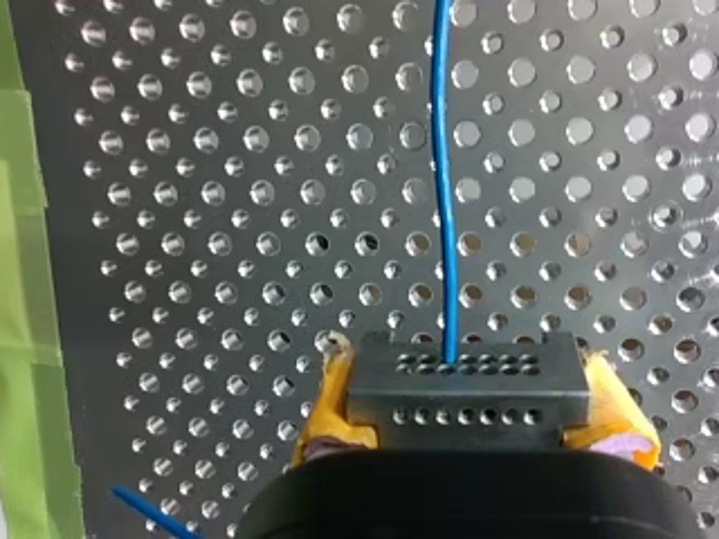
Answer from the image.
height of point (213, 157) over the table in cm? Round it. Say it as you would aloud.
zero centimetres
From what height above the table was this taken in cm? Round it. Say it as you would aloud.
twenty-five centimetres
